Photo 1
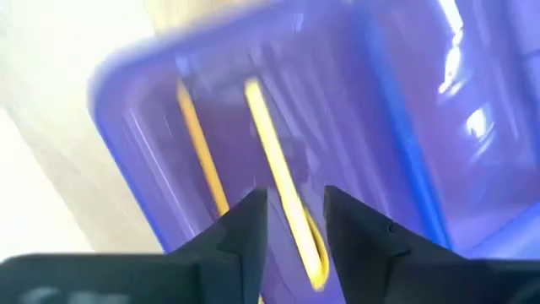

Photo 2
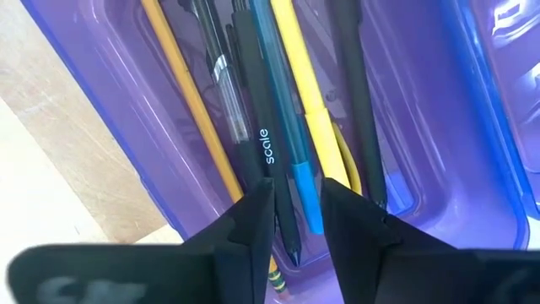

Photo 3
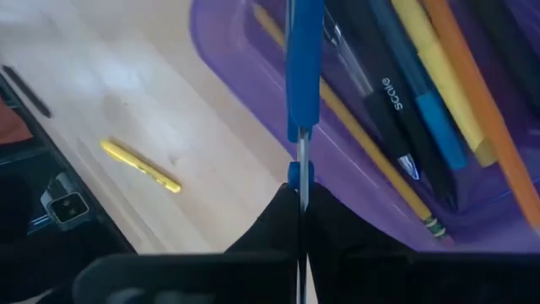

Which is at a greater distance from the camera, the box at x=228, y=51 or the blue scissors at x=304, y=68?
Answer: Between the box at x=228, y=51 and the blue scissors at x=304, y=68, the greater distance from the camera belongs to the box.
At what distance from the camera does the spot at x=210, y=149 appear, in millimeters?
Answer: Along the camera's viewing axis, the spot at x=210, y=149 is 250 mm out.
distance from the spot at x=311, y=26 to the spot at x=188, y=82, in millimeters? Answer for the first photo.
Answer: The distance from the spot at x=311, y=26 to the spot at x=188, y=82 is 86 mm.
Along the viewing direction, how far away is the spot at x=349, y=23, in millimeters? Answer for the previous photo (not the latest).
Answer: Relative to the camera, the spot at x=349, y=23 sits at a depth of 136 mm.
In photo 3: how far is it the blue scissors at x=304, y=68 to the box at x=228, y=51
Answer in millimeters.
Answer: The distance of the blue scissors at x=304, y=68 from the box at x=228, y=51 is about 141 mm.
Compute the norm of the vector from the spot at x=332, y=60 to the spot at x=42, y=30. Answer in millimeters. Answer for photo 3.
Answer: The spot at x=332, y=60 and the spot at x=42, y=30 sit about 390 mm from each other.
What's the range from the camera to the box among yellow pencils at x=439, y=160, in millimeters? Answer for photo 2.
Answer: Relative to the camera, the box among yellow pencils at x=439, y=160 sits at a depth of 155 mm.
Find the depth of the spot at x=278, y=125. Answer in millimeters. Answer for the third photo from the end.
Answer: As far as I can tell, the spot at x=278, y=125 is 178 mm from the camera.
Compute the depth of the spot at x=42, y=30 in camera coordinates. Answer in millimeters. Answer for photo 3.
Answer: The camera depth at the spot at x=42, y=30 is 348 mm.
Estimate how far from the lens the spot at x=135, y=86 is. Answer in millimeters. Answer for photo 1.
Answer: The camera is separated from the spot at x=135, y=86 by 161 mm.
